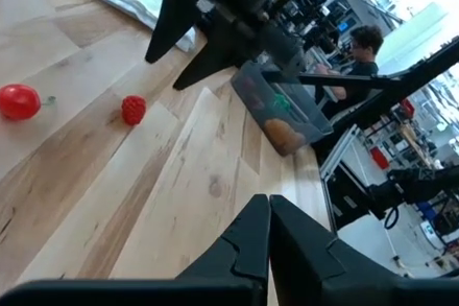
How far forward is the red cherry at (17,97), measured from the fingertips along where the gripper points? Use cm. ~12.4 centimeters
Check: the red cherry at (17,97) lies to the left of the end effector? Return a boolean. true
